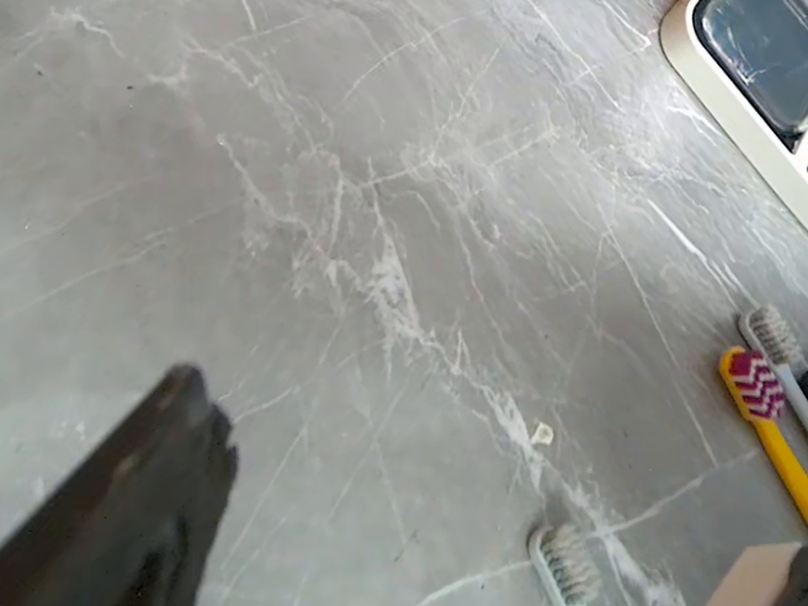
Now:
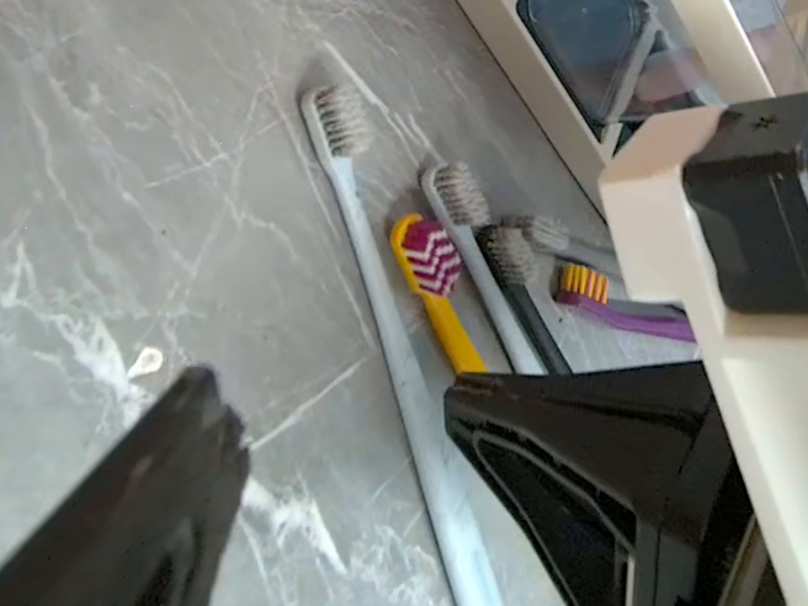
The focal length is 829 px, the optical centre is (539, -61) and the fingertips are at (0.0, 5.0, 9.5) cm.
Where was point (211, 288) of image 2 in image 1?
[582, 386]
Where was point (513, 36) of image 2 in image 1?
out of view
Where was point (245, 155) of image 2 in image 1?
[598, 285]
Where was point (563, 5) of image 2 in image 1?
out of view
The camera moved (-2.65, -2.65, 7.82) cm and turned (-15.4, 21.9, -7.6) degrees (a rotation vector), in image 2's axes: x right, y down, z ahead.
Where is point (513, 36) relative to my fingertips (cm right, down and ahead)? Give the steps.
Same point in image 1: out of view, so can't triangulate
Depth by eye ~ 30.6 cm
Right of the camera ~ -1.0 cm
Down from the camera ~ 3.3 cm
Offset = (right, down, depth) - fingertips = (-1.0, 3.3, 30.6) - (0.0, 5.0, 9.5) = (-1.0, -1.7, 21.1) cm
Between the fingers? no
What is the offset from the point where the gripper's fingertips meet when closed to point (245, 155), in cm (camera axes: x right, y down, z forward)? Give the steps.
Same point in image 1: (598, 285)
Lens distortion: small, but non-square pixels can throw off triangulation
Depth by eye ~ 22.7 cm
Right of the camera ~ -8.0 cm
Down from the camera ~ 5.5 cm
Offset = (right, down, depth) - fingertips = (-8.0, 5.5, 22.7) - (0.0, 5.0, 9.5) = (-8.0, 0.5, 13.2) cm
Between the fingers? no
